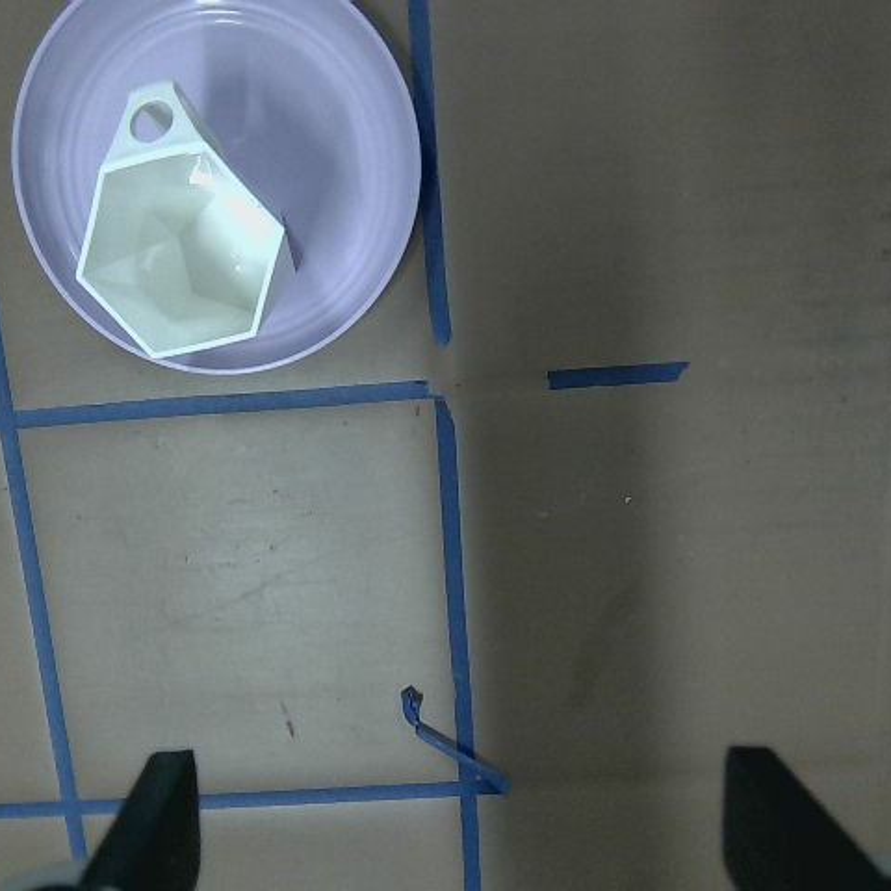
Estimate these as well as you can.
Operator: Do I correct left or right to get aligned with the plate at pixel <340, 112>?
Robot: left
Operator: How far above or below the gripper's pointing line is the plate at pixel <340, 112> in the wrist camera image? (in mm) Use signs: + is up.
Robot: 197
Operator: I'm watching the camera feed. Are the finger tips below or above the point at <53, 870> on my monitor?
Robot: above
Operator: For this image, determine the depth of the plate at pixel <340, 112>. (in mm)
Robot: 432
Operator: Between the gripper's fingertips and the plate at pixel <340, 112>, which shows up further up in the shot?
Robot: the plate at pixel <340, 112>
